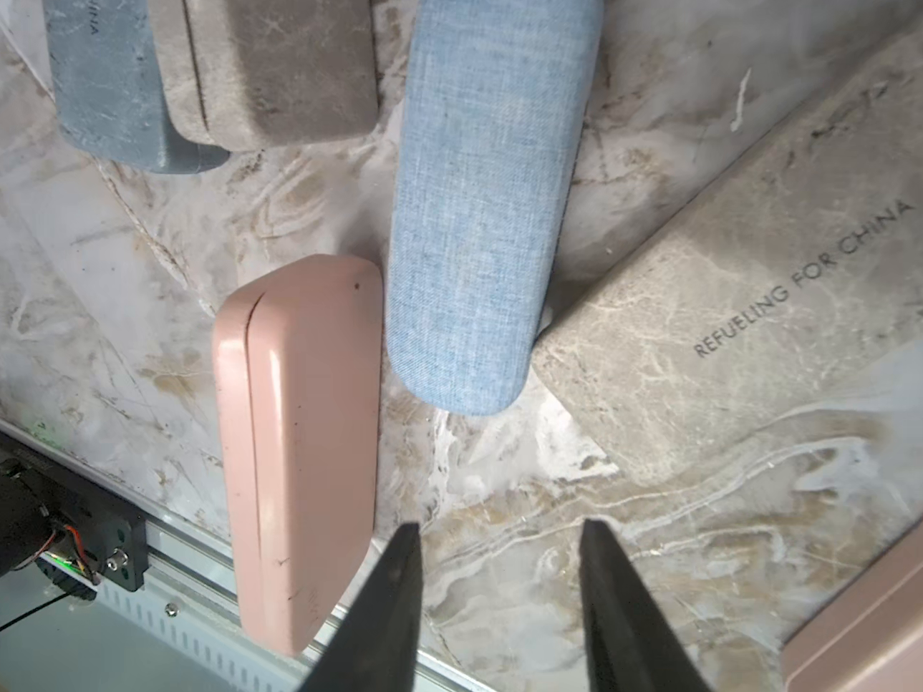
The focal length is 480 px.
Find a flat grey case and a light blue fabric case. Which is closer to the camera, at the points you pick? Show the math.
Flat grey case: at (868, 219), depth ≈ 13.0 cm
Light blue fabric case: at (487, 167), depth ≈ 15.2 cm
Comparison: 13.0 < 15.2
Closer to the camera: flat grey case
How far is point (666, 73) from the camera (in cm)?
16.5
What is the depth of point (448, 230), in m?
0.162
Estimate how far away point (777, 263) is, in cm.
13.9
